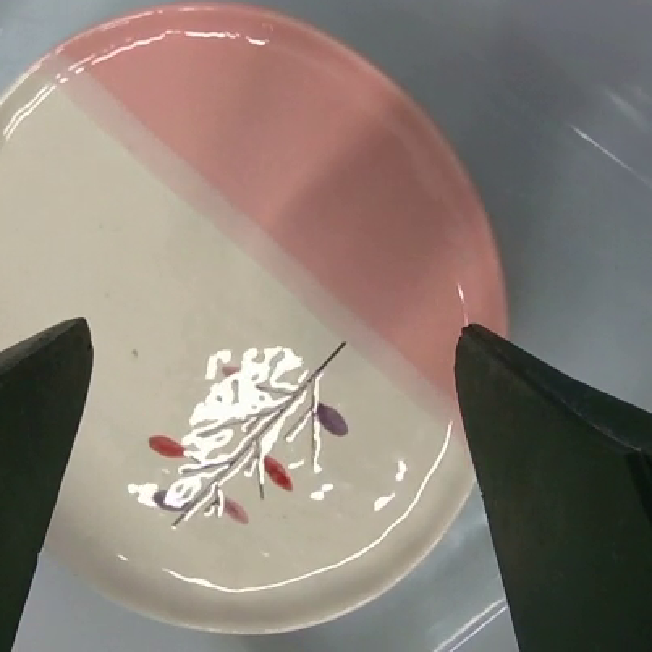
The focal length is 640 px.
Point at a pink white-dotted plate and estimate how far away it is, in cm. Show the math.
Location: (204, 182)
Edge pixels: (69, 42), (390, 586)
Size in pixels = √((390 - 69)² + (586 - 42)²) = 632 px
Real size ≈ 20.6 cm
Depth = focal length · real size / size in pixels = 640 · 20.6 / 632 = 20.9 cm
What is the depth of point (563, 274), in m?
0.213
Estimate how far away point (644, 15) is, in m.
0.197
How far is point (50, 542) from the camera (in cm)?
24.0
